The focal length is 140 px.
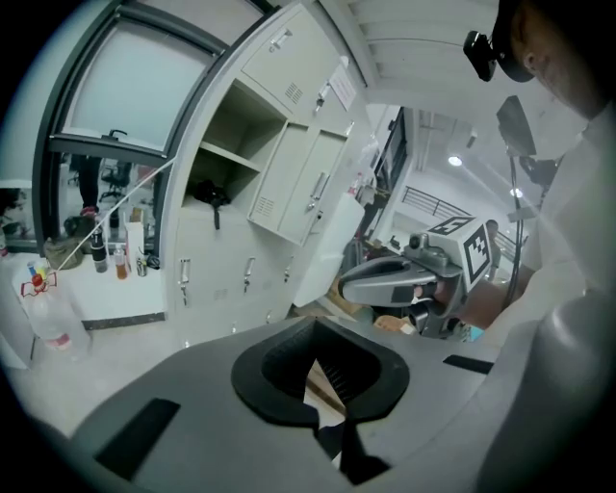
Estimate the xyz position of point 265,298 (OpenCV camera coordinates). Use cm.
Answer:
(-29.8, 35.4, 91.3)

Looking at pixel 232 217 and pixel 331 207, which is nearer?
pixel 232 217

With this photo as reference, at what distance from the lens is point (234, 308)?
0.727m

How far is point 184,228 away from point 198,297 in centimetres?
32.2

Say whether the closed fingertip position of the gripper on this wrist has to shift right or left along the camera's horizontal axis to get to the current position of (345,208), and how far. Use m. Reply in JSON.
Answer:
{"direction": "right", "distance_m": 0.261}

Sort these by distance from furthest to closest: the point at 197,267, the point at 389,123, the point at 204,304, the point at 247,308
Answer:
the point at 389,123
the point at 247,308
the point at 204,304
the point at 197,267

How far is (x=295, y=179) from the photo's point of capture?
0.491 m

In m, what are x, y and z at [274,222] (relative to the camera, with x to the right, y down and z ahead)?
(-0.130, -0.085, 0.526)

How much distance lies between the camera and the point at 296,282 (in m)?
1.138

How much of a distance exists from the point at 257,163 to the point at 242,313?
0.835 meters

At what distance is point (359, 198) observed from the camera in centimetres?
175.7

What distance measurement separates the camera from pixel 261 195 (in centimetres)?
54.0

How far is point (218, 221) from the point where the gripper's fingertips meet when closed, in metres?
0.478

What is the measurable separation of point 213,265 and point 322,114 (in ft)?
2.712

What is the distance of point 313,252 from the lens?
3.626 ft

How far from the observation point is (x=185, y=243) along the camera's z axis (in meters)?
0.401

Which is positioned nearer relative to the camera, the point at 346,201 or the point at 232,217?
the point at 232,217

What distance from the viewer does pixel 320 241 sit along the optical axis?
1106mm

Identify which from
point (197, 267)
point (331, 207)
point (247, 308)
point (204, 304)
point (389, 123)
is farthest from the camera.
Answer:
point (389, 123)

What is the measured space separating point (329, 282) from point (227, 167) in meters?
1.414

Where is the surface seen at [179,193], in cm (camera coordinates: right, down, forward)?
(-37.9, -15.4, 32.5)

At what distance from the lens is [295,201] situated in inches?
19.95

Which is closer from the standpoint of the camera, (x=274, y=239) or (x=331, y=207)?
(x=274, y=239)

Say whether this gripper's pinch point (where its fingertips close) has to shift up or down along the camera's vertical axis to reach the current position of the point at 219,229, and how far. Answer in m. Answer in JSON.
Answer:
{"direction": "up", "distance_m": 0.113}

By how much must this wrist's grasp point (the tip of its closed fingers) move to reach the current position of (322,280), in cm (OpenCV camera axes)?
(12.2, 29.4, 131.0)

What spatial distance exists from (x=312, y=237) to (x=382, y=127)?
2.267 meters

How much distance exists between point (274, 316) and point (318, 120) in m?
1.341
